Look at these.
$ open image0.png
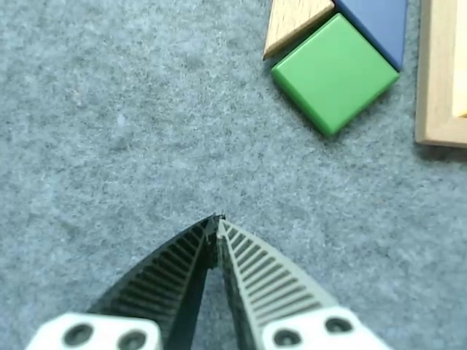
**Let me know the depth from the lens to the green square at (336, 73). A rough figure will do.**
13 cm.

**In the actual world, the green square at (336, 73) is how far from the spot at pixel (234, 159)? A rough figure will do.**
5 cm.

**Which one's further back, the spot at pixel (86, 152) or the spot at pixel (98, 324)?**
The spot at pixel (86, 152).

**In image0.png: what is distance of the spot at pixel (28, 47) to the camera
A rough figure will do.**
14 cm.

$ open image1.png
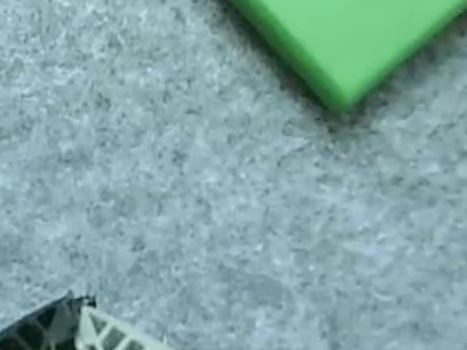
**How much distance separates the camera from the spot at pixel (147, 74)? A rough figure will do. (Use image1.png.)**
14 cm.

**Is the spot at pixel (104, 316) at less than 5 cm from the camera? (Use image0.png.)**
No.

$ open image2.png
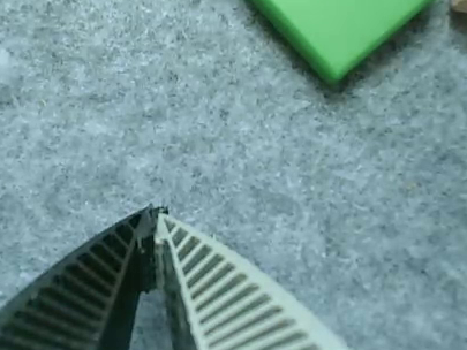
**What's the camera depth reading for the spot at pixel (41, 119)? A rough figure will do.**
13 cm.

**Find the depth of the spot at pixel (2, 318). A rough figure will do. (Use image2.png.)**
9 cm.

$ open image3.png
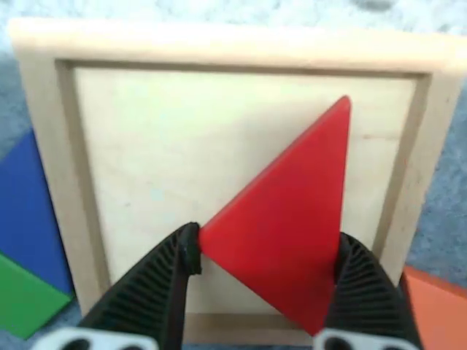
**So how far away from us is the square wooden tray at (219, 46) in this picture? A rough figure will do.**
9 cm.

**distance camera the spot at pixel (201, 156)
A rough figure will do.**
11 cm.

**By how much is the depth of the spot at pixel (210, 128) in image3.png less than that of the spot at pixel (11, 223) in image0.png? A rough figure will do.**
4 cm.

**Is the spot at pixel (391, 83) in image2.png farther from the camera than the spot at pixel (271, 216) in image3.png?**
Yes.

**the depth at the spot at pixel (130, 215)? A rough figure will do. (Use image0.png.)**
14 cm.

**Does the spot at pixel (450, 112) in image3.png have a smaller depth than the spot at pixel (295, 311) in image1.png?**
Yes.

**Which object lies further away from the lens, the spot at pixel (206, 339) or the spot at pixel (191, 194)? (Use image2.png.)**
The spot at pixel (191, 194).

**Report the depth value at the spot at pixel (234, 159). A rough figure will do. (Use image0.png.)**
13 cm.

